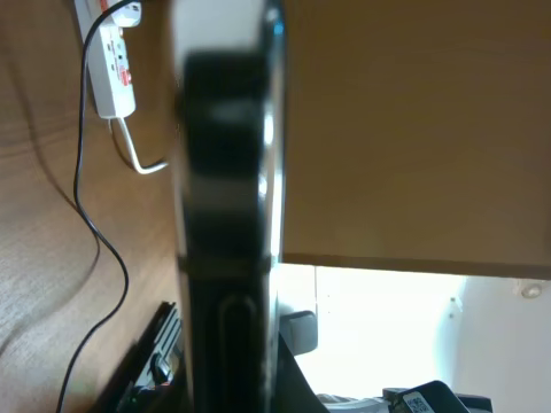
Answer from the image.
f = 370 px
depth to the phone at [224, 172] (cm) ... 4.9
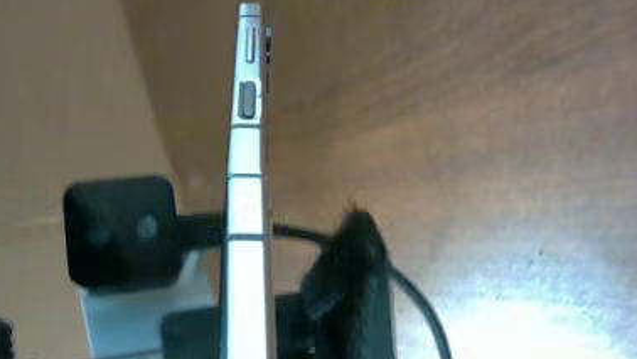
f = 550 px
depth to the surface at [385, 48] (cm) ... 40.2
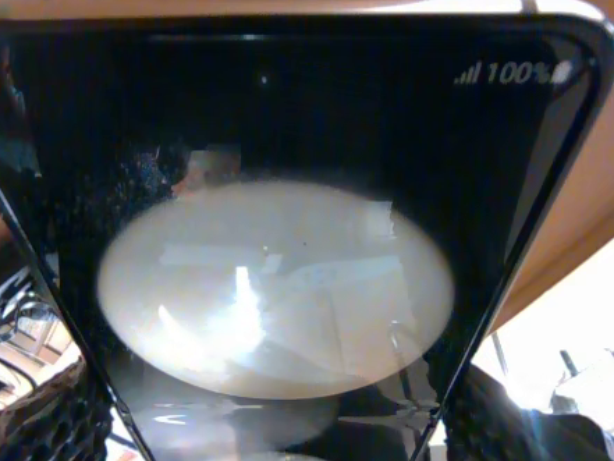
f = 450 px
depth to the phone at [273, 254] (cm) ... 7.1
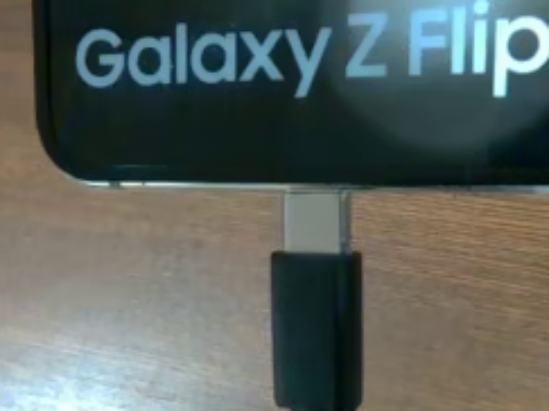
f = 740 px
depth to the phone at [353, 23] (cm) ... 7.8
